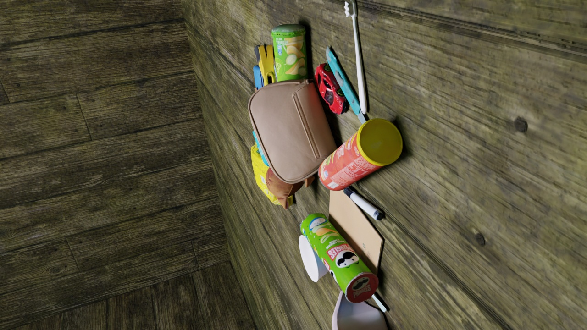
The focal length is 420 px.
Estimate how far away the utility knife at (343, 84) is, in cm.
74.3
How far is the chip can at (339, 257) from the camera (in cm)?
89.3
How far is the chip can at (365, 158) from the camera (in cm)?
71.1
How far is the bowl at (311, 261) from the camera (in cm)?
104.2
